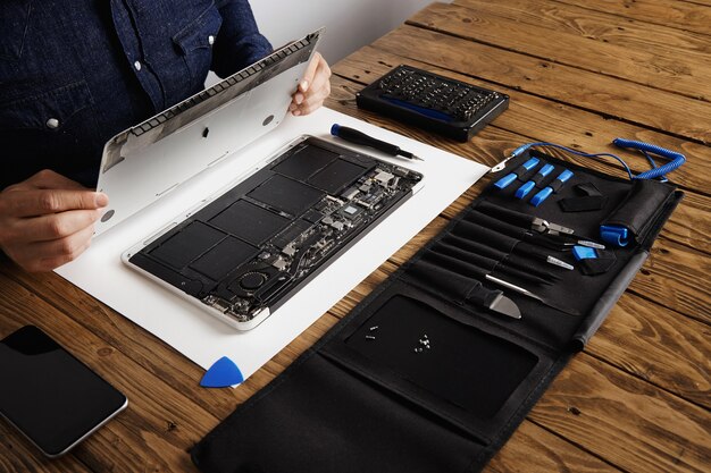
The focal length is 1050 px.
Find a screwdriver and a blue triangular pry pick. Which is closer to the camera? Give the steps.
Screwdriver: pixel (370, 142), depth ≈ 149.6 cm
Blue triangular pry pick: pixel (222, 374), depth ≈ 118.7 cm
Compare the depths: 118.7 < 149.6
Closer: blue triangular pry pick
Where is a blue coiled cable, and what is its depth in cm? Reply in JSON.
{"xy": [627, 145], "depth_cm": 148.1}
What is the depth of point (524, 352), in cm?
118.2
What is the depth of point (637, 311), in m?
1.230
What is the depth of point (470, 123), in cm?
152.7
